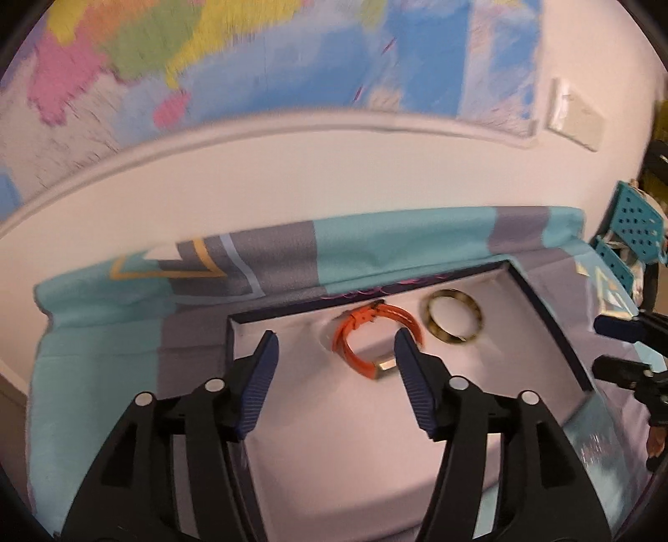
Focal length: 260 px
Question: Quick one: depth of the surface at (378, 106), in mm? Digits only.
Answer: 197

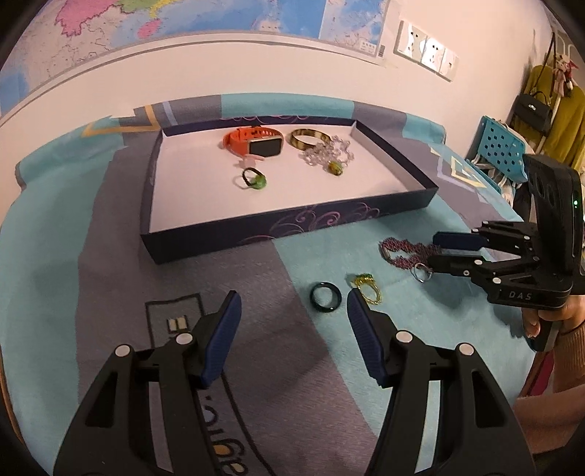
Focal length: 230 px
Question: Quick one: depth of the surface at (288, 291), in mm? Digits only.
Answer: 148

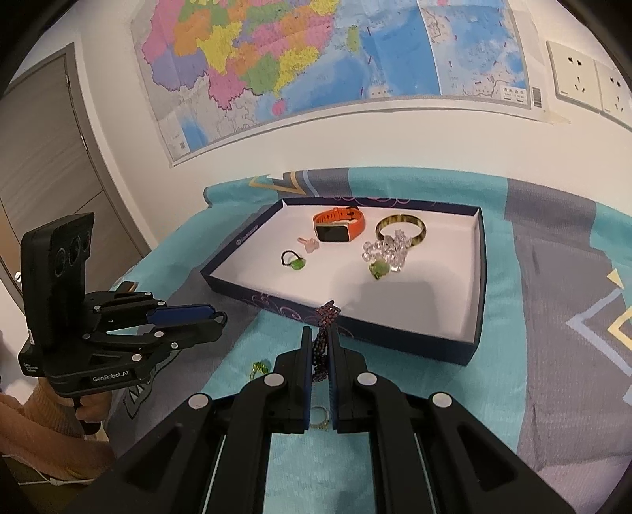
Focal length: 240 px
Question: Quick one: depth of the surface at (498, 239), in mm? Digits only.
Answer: 222

